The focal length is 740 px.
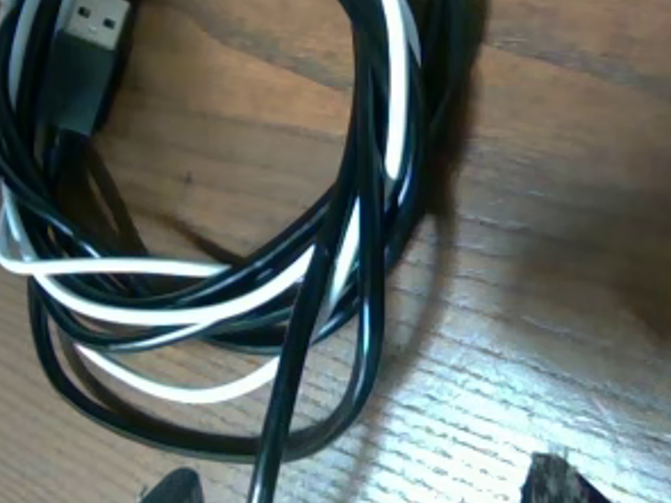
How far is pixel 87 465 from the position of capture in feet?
0.625

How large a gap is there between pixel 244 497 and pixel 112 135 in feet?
0.299

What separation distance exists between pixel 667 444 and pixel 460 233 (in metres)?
0.050

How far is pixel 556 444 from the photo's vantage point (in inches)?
5.04

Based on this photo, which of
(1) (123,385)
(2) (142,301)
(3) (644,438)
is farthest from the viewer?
(1) (123,385)

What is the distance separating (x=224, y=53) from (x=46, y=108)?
0.155ft

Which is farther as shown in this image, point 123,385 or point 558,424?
point 123,385

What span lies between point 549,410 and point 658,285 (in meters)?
0.029

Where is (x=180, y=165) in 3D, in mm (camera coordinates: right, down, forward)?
(-35, -20, 170)

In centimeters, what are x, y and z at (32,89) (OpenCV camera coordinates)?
(-7.1, -3.8, 17.5)

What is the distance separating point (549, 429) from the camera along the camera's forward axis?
0.421 ft

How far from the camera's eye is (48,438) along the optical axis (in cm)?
19.8

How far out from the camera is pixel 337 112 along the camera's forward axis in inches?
5.82

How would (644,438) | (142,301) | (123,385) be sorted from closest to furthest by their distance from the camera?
(644,438) < (142,301) < (123,385)

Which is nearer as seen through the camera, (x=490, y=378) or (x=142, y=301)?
(x=490, y=378)

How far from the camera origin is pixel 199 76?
16.6 cm

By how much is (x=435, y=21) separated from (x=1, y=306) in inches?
5.66

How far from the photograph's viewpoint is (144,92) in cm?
17.4

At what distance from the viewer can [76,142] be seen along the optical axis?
18.5 cm

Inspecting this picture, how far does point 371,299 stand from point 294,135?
4.0cm

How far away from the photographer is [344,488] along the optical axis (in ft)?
0.494

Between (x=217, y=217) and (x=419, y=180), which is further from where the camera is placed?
(x=217, y=217)

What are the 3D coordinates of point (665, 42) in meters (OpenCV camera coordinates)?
(0.052, -0.033, 0.117)
